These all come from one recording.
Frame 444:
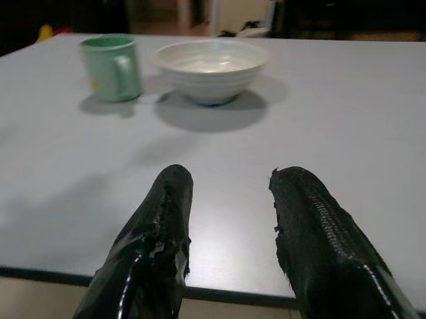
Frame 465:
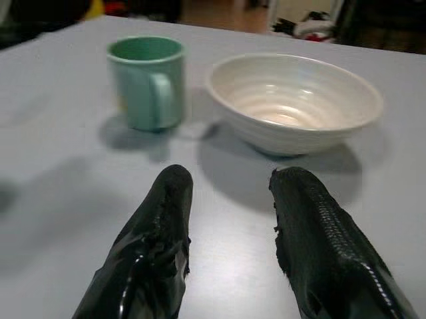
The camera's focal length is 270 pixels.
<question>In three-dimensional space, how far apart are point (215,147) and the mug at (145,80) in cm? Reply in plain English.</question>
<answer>The distance is about 9.5 centimetres.</answer>
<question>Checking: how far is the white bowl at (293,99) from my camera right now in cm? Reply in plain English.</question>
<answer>Its depth is about 31.5 centimetres.</answer>
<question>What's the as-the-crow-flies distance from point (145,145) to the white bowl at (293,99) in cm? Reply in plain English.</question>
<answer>Estimated: 17.6 centimetres.</answer>
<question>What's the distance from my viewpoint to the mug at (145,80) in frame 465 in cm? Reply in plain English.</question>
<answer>It's roughly 25.4 centimetres from the lens.</answer>
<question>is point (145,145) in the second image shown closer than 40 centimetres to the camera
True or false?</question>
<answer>True.</answer>
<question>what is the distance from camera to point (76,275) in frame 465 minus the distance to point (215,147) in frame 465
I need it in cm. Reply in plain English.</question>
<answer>Close to -10.6 centimetres.</answer>
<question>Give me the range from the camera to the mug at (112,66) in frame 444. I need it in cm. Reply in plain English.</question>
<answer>About 36.7 centimetres from the camera.</answer>
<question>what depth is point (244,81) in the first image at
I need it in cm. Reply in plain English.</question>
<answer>Around 35.2 centimetres.</answer>
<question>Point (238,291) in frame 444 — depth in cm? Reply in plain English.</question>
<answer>Roughly 17.9 centimetres.</answer>
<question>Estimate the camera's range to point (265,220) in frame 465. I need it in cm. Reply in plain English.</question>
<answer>I'd say 21.8 centimetres.</answer>
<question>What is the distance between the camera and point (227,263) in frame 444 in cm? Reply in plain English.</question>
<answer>19.4 centimetres.</answer>
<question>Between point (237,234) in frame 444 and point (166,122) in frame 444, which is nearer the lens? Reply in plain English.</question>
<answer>That's point (237,234) in frame 444.</answer>
